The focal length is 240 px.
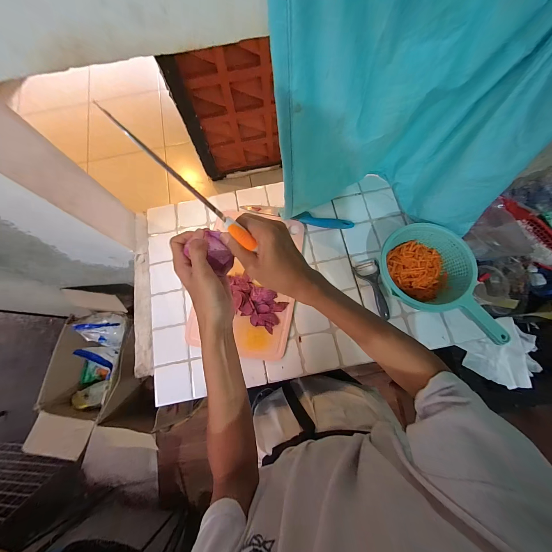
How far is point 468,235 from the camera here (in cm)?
56.2

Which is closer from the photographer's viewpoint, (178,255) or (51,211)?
(178,255)

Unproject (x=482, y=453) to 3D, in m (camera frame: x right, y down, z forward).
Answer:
(0.204, 0.175, 0.233)

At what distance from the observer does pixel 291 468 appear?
33.6cm

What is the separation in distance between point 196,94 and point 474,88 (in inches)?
49.33

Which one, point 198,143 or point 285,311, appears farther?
point 198,143

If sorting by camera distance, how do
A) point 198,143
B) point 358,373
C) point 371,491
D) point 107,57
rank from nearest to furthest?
point 107,57
point 371,491
point 358,373
point 198,143

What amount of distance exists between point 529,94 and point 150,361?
0.793 meters

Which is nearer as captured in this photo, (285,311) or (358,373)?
(285,311)

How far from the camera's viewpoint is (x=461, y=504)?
0.717ft

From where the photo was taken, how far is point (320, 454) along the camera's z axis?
35.2cm

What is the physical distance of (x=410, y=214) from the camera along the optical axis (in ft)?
1.912

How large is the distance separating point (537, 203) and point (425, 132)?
47.0cm

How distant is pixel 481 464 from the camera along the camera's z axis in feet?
0.748

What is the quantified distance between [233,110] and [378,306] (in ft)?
4.428

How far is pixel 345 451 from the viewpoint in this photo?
348 mm

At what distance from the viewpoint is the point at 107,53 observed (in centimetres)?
22.5

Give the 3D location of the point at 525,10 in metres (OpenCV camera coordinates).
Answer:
(0.260, -0.276, 0.245)

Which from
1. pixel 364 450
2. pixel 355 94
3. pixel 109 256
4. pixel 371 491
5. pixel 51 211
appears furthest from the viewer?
pixel 109 256

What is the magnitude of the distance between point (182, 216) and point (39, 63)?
1.382 ft

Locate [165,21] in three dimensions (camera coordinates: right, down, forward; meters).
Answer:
(-0.100, -0.231, 0.214)

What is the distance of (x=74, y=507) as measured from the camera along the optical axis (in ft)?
3.981

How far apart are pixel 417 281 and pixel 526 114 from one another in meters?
0.305
